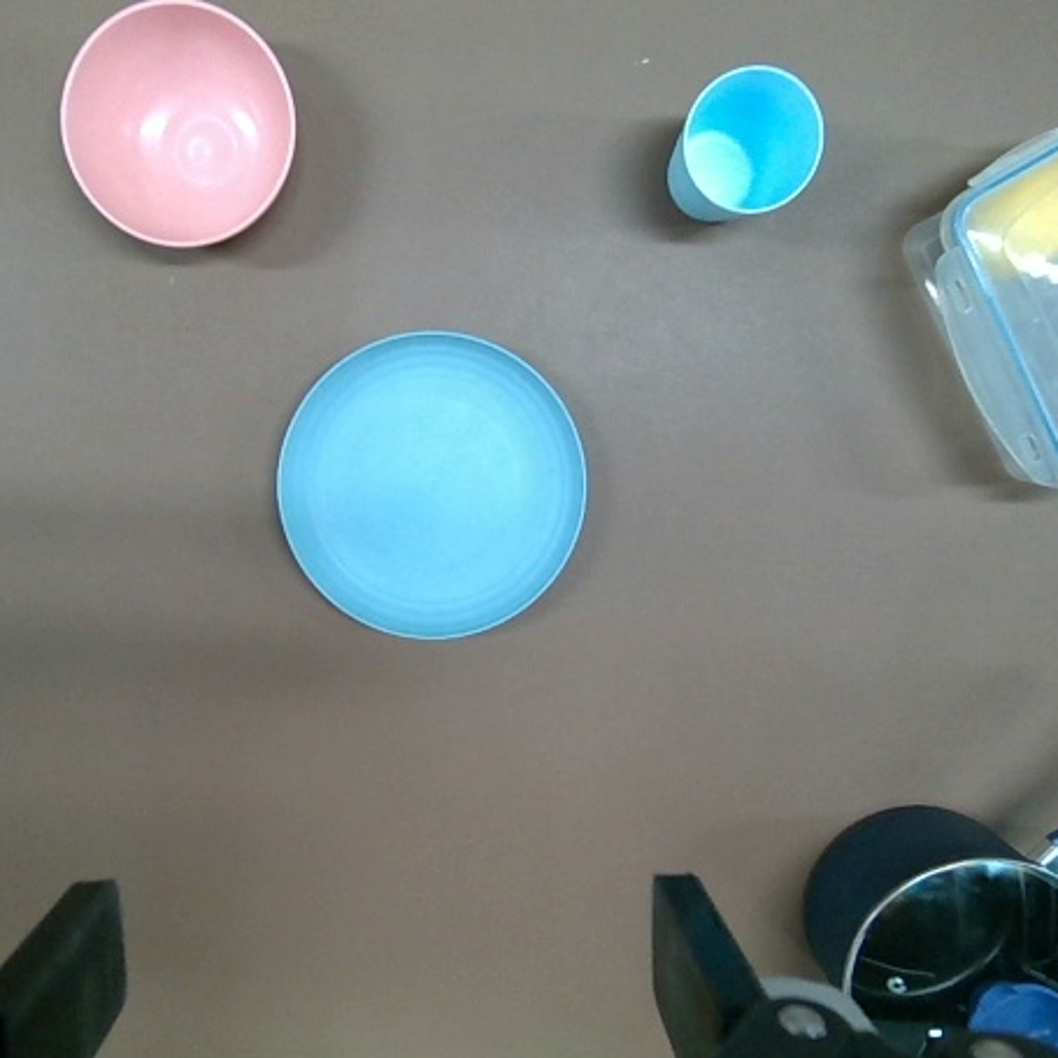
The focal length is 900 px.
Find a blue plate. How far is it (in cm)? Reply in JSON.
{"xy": [431, 463], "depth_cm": 60.3}
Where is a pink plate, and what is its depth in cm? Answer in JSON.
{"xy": [177, 103], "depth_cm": 56.1}
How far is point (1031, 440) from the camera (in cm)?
54.4
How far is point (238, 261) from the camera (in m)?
0.584
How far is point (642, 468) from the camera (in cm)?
60.5
